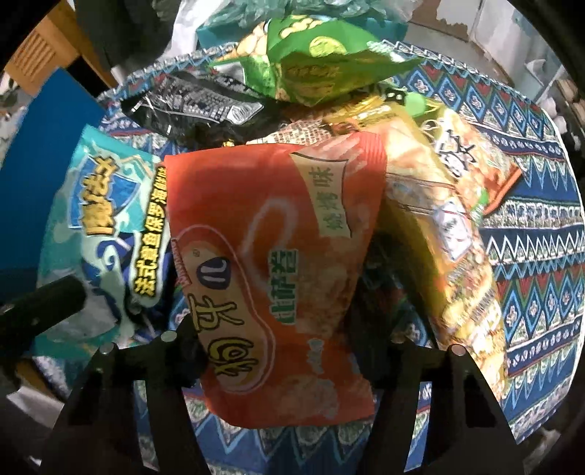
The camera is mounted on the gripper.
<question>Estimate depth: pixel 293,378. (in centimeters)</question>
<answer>8.2cm</answer>
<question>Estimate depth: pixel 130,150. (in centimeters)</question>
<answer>12.4cm</answer>
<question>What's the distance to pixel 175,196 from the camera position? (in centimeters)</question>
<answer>7.1cm</answer>
